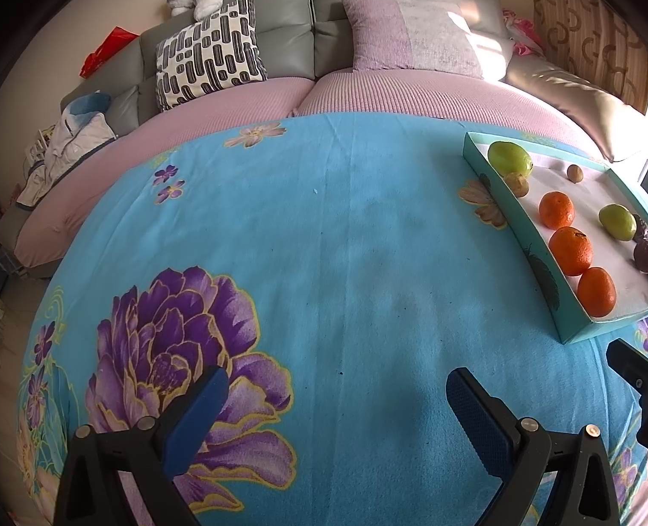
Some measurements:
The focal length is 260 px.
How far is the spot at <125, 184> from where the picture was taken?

That's 32.1cm.

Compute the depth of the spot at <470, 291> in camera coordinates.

14.4cm from the camera.

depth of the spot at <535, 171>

22.4cm from the camera.

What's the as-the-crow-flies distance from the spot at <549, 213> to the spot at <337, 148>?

I get 22.1cm.

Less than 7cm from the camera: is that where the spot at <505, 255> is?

No

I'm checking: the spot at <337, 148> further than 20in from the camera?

No

